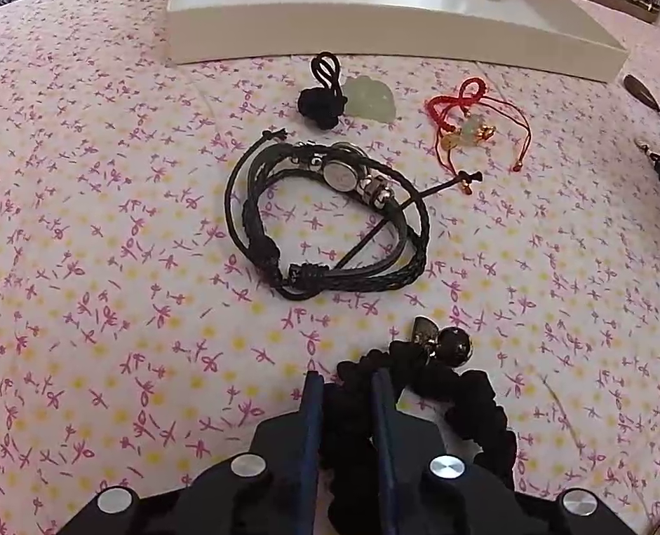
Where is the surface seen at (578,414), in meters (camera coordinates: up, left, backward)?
(-0.054, -0.090, -0.133)

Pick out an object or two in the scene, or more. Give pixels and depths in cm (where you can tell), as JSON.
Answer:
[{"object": "white tray", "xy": [395, 36], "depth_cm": 22.4}, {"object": "red string charm", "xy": [462, 130]}, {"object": "black beaded bracelet", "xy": [445, 386]}, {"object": "black leather bracelet", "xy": [332, 225]}]

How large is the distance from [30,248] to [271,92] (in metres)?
0.135

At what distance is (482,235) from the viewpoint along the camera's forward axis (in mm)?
171

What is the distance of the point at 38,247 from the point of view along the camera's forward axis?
5.69 inches

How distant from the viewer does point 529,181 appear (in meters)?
0.193

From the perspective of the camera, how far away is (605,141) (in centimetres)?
22.8

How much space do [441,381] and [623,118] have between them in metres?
0.263

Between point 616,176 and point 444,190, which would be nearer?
point 444,190

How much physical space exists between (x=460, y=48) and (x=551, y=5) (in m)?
0.184

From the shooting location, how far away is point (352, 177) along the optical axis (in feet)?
0.544

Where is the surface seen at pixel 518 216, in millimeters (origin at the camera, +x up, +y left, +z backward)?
(23, -84, -180)

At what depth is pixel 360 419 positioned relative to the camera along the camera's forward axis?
11.2cm

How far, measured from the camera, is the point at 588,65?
0.258 meters

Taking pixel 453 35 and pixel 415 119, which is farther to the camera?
pixel 453 35

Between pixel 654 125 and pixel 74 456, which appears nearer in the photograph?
pixel 74 456

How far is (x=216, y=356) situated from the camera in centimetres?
13.3

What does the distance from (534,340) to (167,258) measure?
0.454 feet
